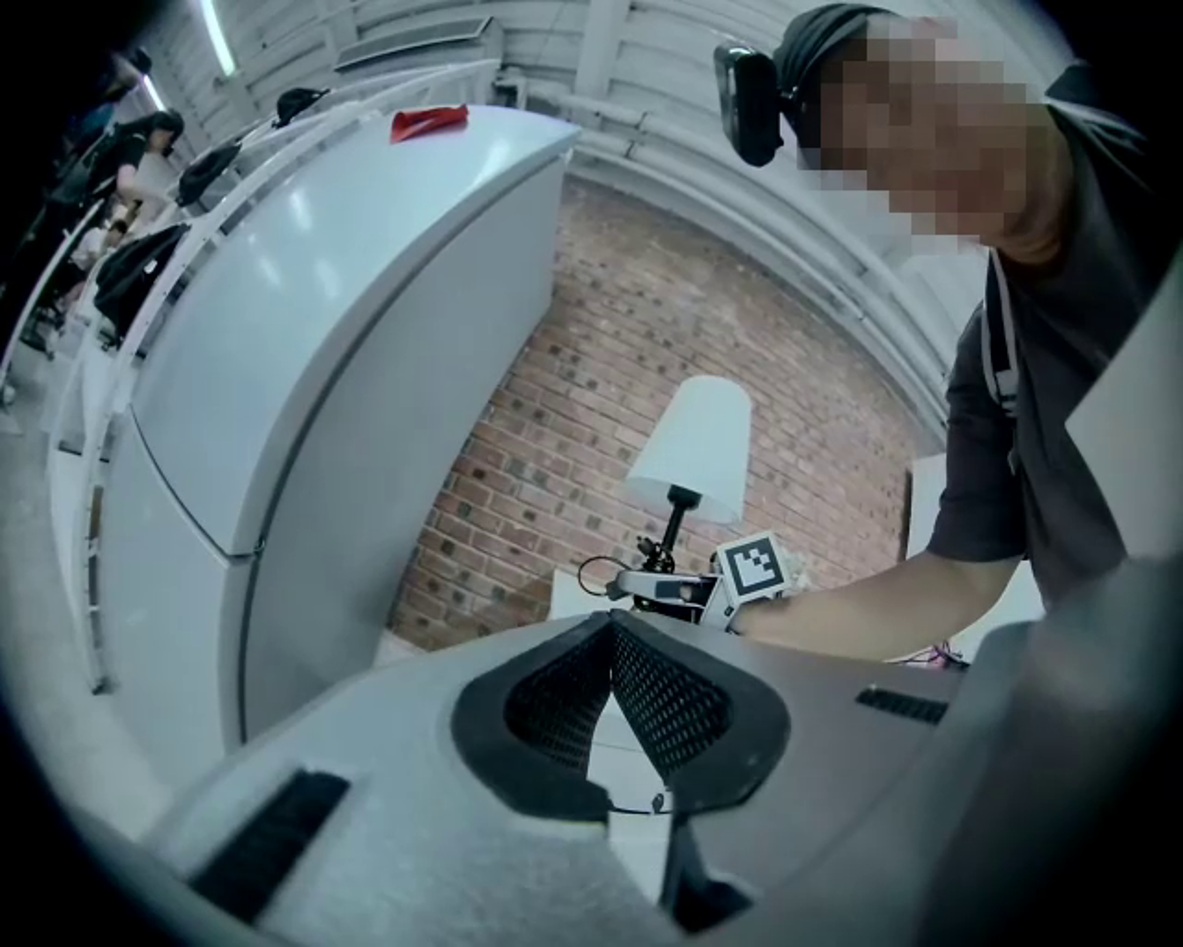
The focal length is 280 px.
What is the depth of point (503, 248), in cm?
40.9
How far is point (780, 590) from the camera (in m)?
0.24
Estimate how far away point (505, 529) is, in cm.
76.1
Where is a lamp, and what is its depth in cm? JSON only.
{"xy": [692, 465], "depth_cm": 29.7}
